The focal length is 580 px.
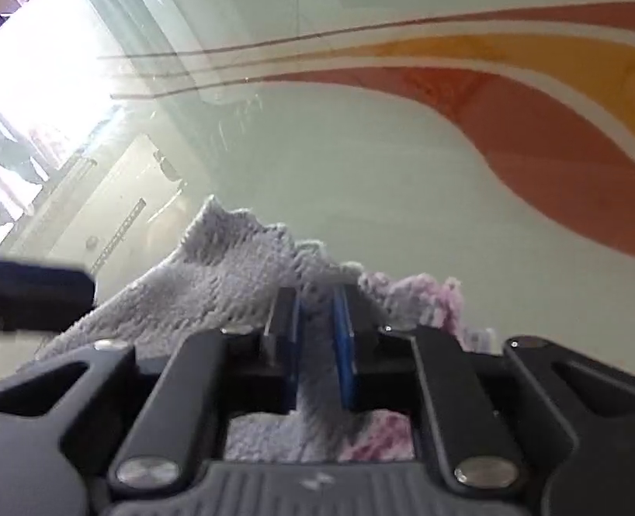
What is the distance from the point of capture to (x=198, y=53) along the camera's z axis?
12.58 inches

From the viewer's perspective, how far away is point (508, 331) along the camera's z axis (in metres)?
0.16

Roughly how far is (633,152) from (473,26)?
0.10m

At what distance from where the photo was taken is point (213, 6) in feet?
1.16

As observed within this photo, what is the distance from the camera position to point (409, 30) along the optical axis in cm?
25.3

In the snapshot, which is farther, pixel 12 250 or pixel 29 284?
pixel 12 250

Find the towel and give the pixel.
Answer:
(221, 280)

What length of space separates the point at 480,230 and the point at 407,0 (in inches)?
5.95

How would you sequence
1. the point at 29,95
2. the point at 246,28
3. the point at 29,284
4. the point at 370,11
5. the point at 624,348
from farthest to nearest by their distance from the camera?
the point at 29,95
the point at 246,28
the point at 370,11
the point at 29,284
the point at 624,348

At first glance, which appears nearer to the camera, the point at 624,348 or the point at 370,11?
the point at 624,348

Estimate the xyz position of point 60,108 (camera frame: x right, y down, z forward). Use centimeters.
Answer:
(-17.8, -9.9, 35.9)

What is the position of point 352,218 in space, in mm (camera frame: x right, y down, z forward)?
(12, -14, 203)

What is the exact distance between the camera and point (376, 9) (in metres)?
0.27

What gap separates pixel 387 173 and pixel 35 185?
21.9 centimetres

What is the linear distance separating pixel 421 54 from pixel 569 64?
0.222ft

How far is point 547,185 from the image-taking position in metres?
0.18

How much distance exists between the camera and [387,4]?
273 mm

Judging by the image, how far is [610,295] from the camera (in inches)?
5.82
